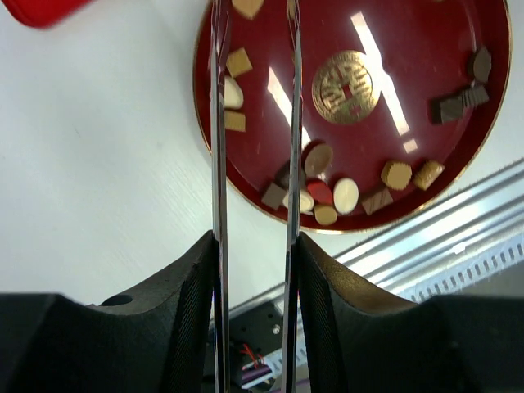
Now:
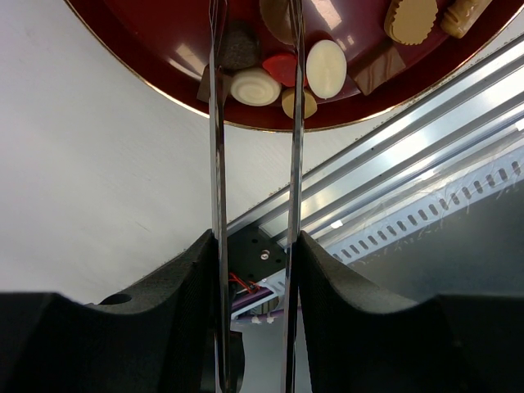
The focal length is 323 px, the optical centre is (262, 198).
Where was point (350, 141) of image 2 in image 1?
[353, 243]
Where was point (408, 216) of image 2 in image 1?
hidden
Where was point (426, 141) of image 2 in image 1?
[403, 250]
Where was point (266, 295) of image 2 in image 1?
[267, 372]
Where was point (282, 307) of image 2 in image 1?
[276, 387]
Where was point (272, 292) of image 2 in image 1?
[271, 371]
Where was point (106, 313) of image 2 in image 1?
on the gripper
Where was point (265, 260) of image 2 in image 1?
[275, 335]
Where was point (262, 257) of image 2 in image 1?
[274, 331]
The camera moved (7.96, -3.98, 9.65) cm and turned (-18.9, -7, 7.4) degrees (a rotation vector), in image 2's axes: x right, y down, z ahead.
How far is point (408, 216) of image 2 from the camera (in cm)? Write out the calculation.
Same point in image 1: hidden, so can't triangulate
Estimated depth: about 32.5 cm
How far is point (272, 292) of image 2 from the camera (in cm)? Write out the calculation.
Same point in image 1: (271, 371)
Lens distortion: small
With the camera's turn undone = (271, 371) rotated by (18.9, 7, -7.4) degrees = (322, 248)
Parallax in x = 322 - 272 = 50 px
Pixels from centre = 322 - 262 = 60 px
Depth = (focal length * move right - pixels from centre * move ahead) / parallax = (323 * 7.96 - 60 * 9.65) / 50 = (2571.08 - 579) / 50 = 1992.08 / 50 = 39.8 cm
